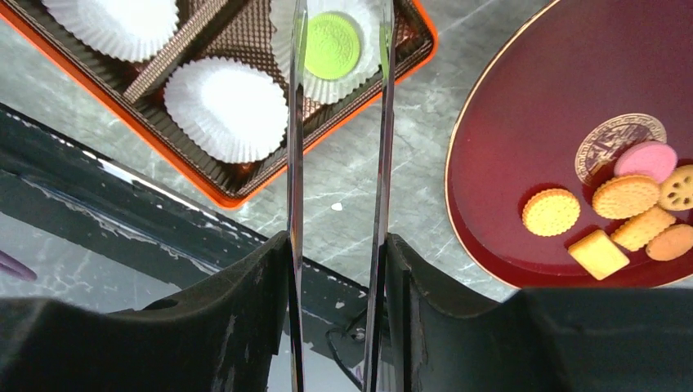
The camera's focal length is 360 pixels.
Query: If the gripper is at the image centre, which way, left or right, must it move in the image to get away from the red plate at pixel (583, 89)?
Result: left
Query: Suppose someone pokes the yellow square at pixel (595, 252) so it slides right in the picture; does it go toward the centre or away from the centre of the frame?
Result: away from the centre
